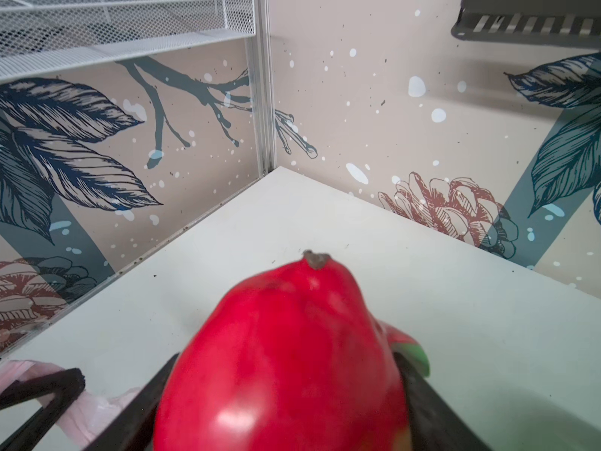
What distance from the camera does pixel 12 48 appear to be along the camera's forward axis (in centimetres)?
26.9

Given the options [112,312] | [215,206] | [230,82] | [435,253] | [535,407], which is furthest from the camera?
[215,206]

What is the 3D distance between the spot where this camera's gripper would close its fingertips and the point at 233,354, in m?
0.04

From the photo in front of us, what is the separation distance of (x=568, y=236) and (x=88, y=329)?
0.79 meters

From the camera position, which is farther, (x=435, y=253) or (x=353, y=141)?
(x=353, y=141)

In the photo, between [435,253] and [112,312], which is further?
[435,253]

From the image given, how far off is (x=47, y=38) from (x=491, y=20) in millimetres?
499

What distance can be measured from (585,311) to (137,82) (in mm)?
814

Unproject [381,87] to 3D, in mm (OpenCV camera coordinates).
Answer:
(154, -249, 491)

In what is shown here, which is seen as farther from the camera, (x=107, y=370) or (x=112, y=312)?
(x=112, y=312)

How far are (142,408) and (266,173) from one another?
71.7cm

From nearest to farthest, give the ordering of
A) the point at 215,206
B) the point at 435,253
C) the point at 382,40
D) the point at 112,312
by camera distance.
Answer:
the point at 112,312 → the point at 382,40 → the point at 435,253 → the point at 215,206

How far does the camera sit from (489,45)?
1.249 ft

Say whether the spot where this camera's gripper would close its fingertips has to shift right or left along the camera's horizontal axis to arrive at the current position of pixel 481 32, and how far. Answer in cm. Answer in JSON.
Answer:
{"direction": "right", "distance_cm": 19.4}

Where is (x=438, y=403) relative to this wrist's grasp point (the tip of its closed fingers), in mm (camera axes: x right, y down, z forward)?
(43, -3, -23)

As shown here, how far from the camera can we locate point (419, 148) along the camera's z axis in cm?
50.7

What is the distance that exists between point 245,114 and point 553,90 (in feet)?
1.87

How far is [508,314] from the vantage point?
417mm

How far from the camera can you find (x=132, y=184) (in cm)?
47.5

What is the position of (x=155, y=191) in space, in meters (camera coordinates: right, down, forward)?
(-0.308, -0.068, 0.520)

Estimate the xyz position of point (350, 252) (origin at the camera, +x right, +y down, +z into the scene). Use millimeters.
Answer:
(96, 49, 500)

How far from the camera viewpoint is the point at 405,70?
45.6 centimetres

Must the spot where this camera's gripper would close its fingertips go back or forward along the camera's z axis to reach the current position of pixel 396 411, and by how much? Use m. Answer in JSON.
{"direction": "back", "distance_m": 0.022}

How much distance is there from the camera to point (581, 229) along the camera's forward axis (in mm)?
428

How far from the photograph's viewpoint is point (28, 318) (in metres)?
0.41

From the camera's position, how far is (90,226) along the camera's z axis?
44.1 cm

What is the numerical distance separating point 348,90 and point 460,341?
46.6cm
